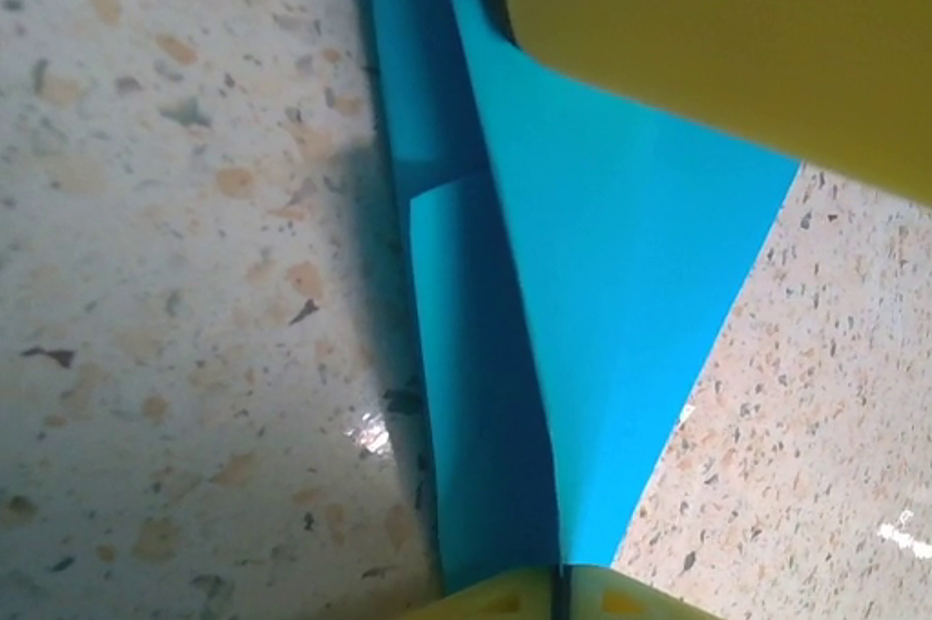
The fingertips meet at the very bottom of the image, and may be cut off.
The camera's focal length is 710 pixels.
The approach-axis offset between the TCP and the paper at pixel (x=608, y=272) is 0.7 inches.
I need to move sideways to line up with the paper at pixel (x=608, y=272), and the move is 0.2 inches to the right.
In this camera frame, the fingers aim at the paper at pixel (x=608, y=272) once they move up.
